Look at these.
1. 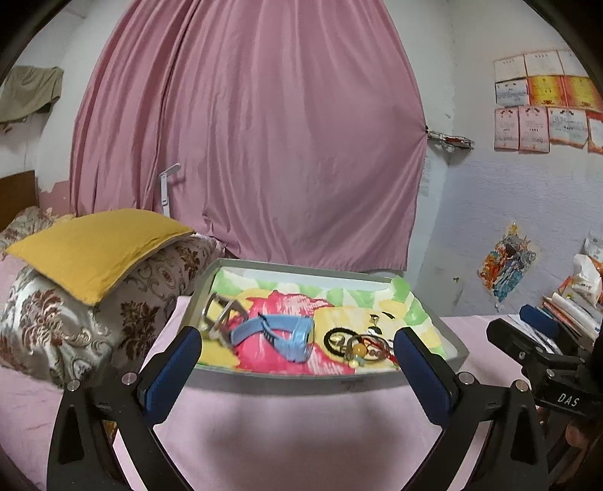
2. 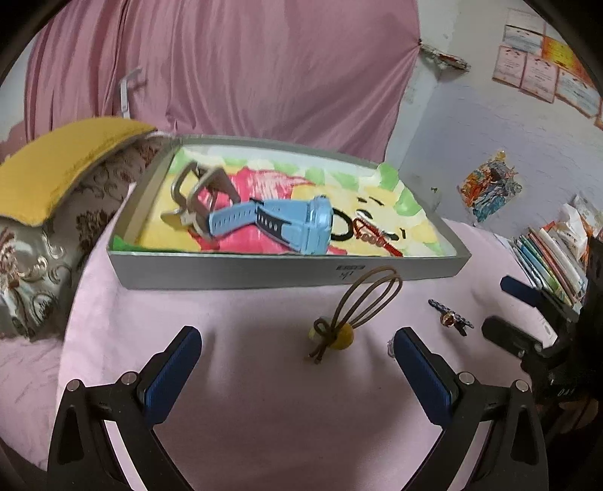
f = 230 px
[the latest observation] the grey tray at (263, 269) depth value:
14.3 centimetres
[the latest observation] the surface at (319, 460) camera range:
9.0 centimetres
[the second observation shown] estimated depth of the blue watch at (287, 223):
17.0 centimetres
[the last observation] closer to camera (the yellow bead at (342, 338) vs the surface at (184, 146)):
The yellow bead at (342, 338)
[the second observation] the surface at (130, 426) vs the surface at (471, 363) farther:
The surface at (471, 363)
